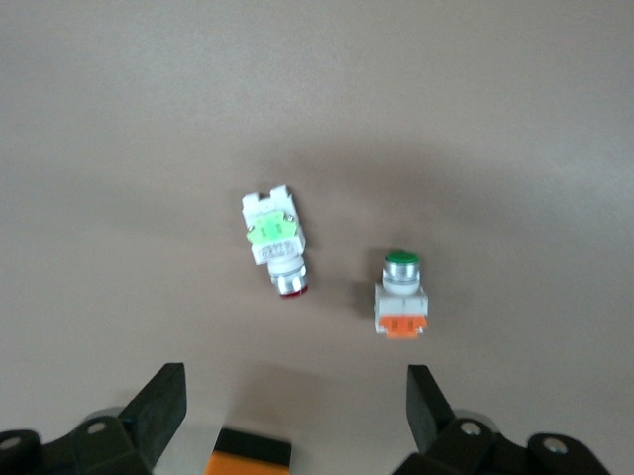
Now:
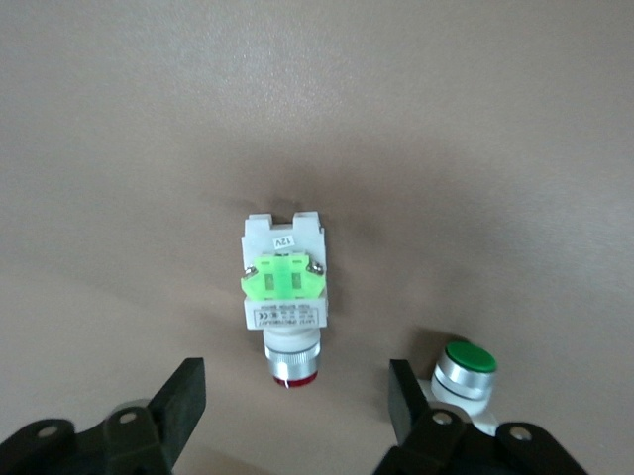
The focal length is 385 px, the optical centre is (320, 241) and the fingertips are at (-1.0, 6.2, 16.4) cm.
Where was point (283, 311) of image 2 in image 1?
[275, 249]
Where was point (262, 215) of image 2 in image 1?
[252, 193]
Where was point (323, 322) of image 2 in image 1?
[301, 250]
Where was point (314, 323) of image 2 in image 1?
[295, 252]
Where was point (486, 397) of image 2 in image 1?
[417, 280]
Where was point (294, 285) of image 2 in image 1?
[279, 231]
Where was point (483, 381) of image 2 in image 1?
[412, 269]
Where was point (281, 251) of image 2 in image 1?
[267, 213]
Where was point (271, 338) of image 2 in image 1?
[272, 267]
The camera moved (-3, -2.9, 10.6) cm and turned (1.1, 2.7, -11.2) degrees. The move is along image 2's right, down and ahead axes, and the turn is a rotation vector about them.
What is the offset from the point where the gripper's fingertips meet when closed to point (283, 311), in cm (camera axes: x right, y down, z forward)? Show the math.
In image 1: (275, 249)
Lens distortion: small
Without the rotation = (275, 249) rotated by (-1.1, -2.7, 11.2) degrees = (255, 246)
Parallax in y = 246 − 311 = -65 px
Pixels from centre = 246 − 241 = 5 px
Depth = (focal length × move down − pixels from centre × move ahead) ÷ parallax = (385 × (-2.9) − 5 × 10.6) ÷ (-65) = (-1116.5 − 53) ÷ (-65) = -1169.5 ÷ (-65) = 18.0 cm
Right of the camera = (x − centre x) × depth ÷ focal length = (283 − 320) × 18.0 ÷ 385 = -1.7 cm
Down from the camera = (y − centre y) × depth ÷ focal length = (311 − 241) × 18.0 ÷ 385 = 3.3 cm
Offset = (right, down, depth) − fingertips = (-1.7, 3.3, 18.0) − (-1.0, 6.2, 16.4) = (-0.7, -2.9, 1.6) cm
Would closing now pinch that exact spot? no
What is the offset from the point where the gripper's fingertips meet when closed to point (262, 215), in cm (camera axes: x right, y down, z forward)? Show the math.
In image 1: (252, 193)
Lens distortion: small
Without the rotation = (252, 193) rotated by (-1.1, -2.7, 11.2) degrees = (243, 186)
Parallax in y = 186 − 215 = -29 px
Pixels from centre = 186 − 241 = -55 px
Depth = (focal length × move down − pixels from centre × move ahead) ÷ parallax = (385 × (-2.9) − (-55) × 10.6) ÷ (-29) = (-1116.5 − (-583)) ÷ (-29) = -533.5 ÷ (-29) = 18.4 cm
Right of the camera = (x − centre x) × depth ÷ focal length = (262 − 320) × 18.4 ÷ 385 = -2.8 cm
Down from the camera = (y − centre y) × depth ÷ focal length = (215 − 241) × 18.4 ÷ 385 = -1.2 cm
Offset = (right, down, depth) − fingertips = (-2.8, -1.2, 18.4) − (-1.0, 6.2, 16.4) = (-1.8, -7.4, 2.0) cm
Would closing now pinch that exact spot? no
